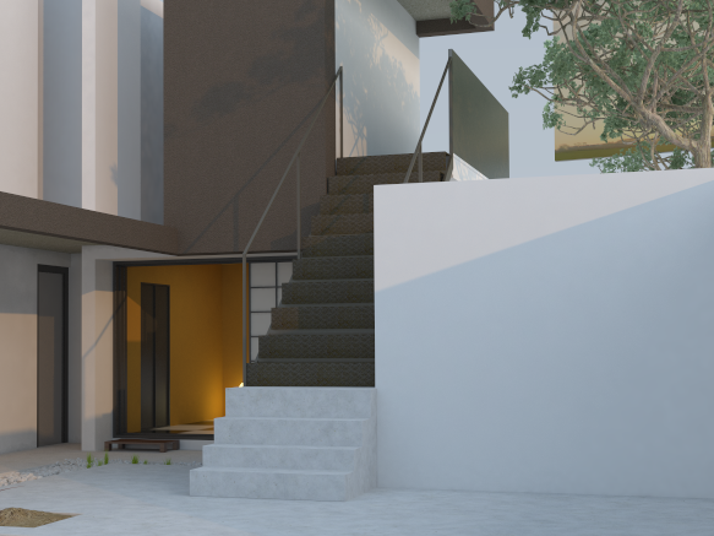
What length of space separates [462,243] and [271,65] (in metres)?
3.78

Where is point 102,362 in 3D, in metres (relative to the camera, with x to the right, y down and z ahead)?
(-2.74, 1.02, 11.68)

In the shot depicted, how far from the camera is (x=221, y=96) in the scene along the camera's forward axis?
430 inches

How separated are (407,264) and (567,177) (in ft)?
4.34

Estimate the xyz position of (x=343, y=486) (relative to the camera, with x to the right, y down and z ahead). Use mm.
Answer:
(-90, 1471, 7250)

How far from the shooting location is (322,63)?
34.8 ft

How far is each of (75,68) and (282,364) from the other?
5.97 metres

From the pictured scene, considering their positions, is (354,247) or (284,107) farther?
(284,107)

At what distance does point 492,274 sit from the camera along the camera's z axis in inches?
307

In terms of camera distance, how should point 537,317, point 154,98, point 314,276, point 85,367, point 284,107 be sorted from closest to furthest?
point 537,317 → point 314,276 → point 284,107 → point 85,367 → point 154,98

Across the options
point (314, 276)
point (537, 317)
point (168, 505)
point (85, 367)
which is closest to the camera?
point (168, 505)

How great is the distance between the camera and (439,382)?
7867 mm

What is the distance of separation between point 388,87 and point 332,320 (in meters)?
4.64

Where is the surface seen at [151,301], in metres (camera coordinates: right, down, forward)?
(-2.42, 0.39, 12.79)

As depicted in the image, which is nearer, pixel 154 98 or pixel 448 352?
pixel 448 352

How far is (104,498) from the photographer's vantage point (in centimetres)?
751

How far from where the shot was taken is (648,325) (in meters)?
7.43

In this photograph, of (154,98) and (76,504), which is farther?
(154,98)

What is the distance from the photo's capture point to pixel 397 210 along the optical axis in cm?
805

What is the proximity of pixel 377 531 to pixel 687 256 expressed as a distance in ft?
9.72

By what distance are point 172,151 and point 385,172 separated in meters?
2.21

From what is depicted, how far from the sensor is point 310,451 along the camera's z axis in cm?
756

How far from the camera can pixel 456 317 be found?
25.8 ft
